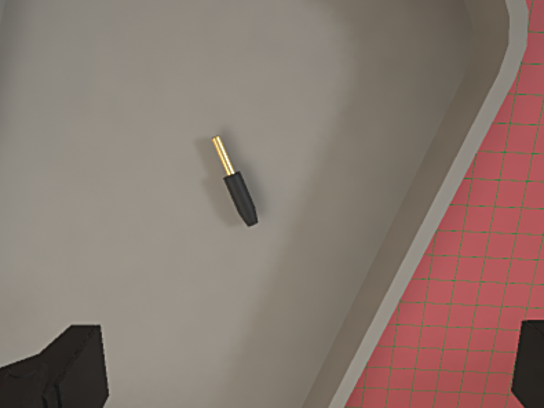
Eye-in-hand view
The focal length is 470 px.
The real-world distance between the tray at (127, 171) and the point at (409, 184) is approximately 12.7 cm.
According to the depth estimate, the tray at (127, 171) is 21.2 cm from the camera.
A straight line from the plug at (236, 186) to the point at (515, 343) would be 16.1 cm long.
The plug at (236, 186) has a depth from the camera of 20.5 cm.
